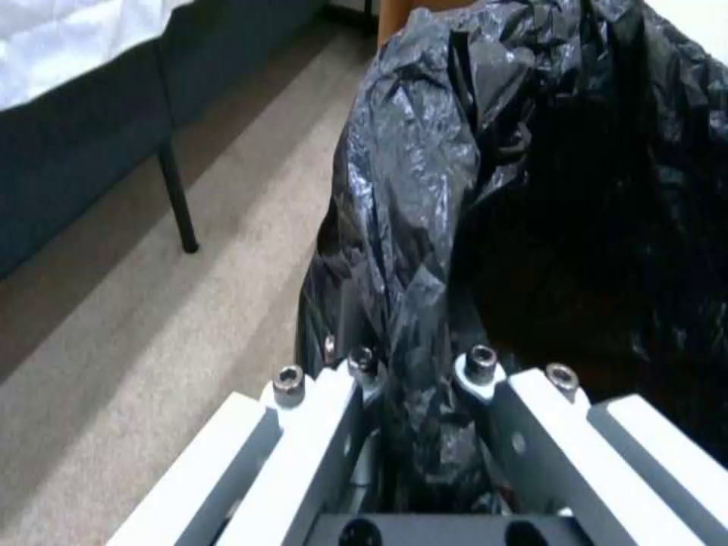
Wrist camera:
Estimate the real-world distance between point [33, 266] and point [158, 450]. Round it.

about 39 centimetres

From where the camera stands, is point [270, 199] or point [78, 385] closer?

point [78, 385]

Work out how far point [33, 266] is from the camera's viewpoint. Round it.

about 65 centimetres

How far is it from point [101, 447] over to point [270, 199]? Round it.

about 45 centimetres

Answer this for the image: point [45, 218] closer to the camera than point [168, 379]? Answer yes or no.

yes

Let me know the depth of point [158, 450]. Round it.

about 49 centimetres

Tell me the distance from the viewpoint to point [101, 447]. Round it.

about 49 centimetres

